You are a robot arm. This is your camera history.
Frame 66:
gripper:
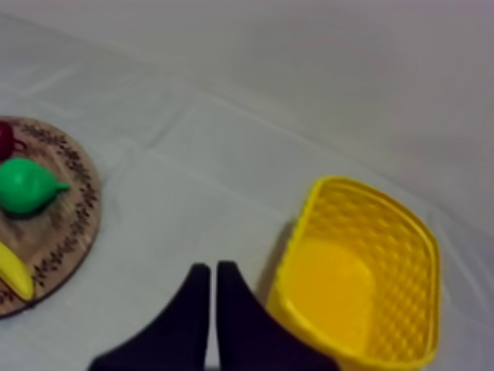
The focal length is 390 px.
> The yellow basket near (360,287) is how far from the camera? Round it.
46 cm
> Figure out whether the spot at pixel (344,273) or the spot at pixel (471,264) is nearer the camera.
the spot at pixel (344,273)
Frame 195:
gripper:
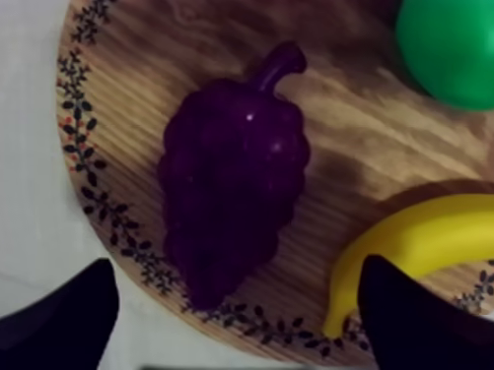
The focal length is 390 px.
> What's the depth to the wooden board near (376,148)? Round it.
18 cm
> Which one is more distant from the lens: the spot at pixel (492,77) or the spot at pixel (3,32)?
the spot at pixel (3,32)
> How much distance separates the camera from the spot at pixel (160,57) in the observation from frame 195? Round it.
18 cm
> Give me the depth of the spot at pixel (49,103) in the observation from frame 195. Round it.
20 cm
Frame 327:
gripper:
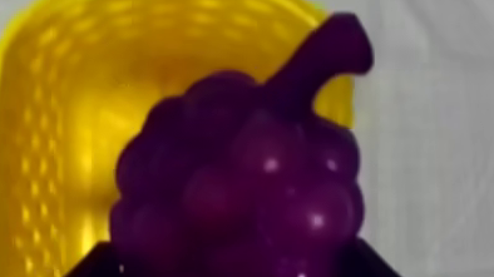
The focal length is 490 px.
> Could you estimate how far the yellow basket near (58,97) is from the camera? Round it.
26 cm
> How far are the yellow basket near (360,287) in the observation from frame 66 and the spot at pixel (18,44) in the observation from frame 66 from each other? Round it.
72 cm
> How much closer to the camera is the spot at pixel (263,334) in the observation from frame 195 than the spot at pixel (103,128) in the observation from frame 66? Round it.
31 cm
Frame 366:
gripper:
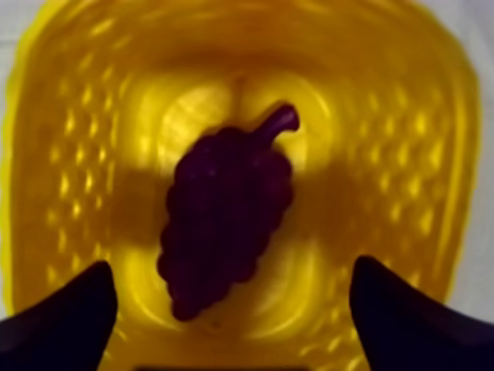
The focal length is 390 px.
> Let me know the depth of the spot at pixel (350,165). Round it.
20 cm
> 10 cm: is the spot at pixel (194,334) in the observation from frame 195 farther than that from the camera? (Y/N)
Y
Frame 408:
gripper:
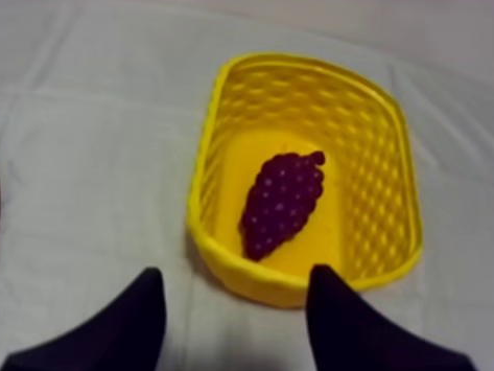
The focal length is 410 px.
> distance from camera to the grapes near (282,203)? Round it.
35 cm
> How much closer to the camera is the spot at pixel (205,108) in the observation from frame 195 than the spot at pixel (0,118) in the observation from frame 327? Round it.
5 cm
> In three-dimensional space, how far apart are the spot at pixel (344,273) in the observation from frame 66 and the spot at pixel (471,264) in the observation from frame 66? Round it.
27 cm
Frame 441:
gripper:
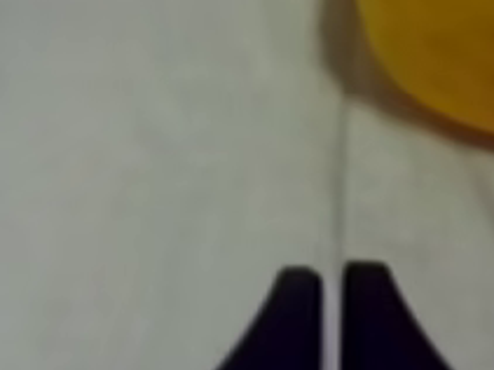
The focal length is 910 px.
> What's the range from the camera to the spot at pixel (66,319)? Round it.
28 cm
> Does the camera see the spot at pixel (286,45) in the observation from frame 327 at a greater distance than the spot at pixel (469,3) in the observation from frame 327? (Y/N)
N
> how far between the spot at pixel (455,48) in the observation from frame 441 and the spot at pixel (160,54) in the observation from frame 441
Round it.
12 cm
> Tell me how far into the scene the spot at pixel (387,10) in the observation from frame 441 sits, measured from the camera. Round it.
29 cm
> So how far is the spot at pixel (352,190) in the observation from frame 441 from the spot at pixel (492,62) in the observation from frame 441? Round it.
7 cm
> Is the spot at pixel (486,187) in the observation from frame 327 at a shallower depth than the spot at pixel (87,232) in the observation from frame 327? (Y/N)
N
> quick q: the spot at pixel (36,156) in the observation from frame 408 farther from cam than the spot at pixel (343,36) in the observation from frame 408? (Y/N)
N
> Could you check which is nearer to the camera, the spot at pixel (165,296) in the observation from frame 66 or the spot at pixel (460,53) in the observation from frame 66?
the spot at pixel (165,296) in the observation from frame 66
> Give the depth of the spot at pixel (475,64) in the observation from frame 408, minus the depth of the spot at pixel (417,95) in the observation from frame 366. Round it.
40 cm
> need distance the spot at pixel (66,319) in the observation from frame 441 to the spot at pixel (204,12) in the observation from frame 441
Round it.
14 cm
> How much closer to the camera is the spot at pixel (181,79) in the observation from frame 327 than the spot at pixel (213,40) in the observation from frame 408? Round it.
19 cm
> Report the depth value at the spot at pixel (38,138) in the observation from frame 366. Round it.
13 cm
